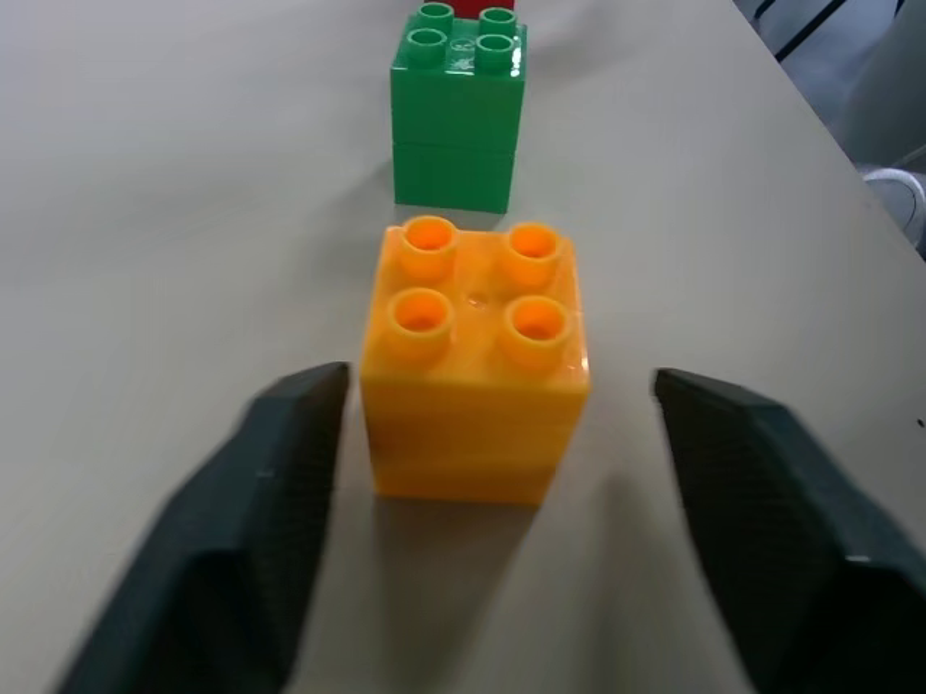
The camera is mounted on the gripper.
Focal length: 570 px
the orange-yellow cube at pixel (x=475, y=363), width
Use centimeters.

That'd be about 3.2 centimeters.

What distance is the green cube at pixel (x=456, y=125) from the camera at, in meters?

Looks like 0.140 meters.

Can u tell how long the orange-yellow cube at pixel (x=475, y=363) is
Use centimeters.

That's around 4.7 centimeters.

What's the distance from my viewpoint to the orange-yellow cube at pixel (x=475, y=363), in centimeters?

About 7.9 centimeters from the camera.

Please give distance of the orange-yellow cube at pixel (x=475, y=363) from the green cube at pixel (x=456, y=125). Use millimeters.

About 83 millimeters.

